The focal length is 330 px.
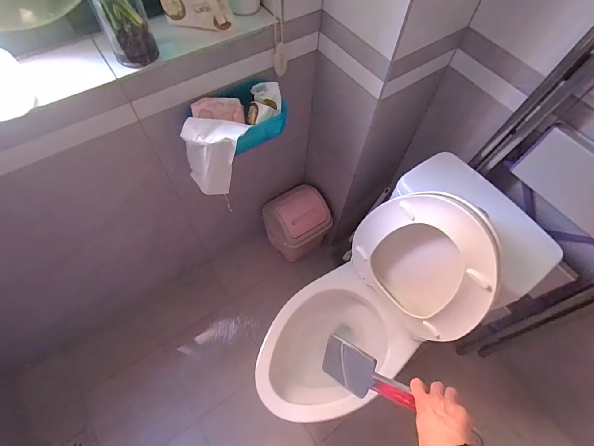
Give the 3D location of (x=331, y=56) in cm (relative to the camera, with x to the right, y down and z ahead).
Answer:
(8.6, -41.5, 81.0)

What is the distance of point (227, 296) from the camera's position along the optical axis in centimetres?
133.8

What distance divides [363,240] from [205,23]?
25.15 inches

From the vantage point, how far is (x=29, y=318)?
976 mm

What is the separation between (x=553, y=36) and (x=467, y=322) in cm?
61.5

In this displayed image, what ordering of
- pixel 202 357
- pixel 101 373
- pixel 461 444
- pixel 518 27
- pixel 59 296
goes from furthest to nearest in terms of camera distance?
1. pixel 202 357
2. pixel 101 373
3. pixel 59 296
4. pixel 518 27
5. pixel 461 444

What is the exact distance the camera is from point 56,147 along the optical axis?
0.629 meters

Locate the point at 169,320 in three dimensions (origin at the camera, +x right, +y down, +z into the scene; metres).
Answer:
(-0.495, 0.379, 1.273)

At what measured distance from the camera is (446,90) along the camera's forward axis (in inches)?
34.83

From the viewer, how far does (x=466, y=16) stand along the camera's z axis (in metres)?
0.713

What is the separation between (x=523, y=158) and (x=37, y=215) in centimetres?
114.7

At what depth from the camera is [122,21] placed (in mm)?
567

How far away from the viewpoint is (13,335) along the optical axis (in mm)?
961

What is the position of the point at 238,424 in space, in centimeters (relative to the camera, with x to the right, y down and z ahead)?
(-21.2, 73.4, 119.6)

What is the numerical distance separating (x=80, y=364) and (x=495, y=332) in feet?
4.644

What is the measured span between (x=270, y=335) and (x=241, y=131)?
57.1 cm

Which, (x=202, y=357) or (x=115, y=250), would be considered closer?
(x=115, y=250)

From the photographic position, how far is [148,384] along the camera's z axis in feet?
4.073

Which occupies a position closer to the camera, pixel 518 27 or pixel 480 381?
pixel 518 27

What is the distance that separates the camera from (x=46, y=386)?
106.3 centimetres

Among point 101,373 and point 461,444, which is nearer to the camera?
point 461,444

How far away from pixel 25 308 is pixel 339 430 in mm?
1065

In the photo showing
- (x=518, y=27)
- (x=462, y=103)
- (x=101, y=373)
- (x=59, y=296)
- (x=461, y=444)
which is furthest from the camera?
(x=101, y=373)
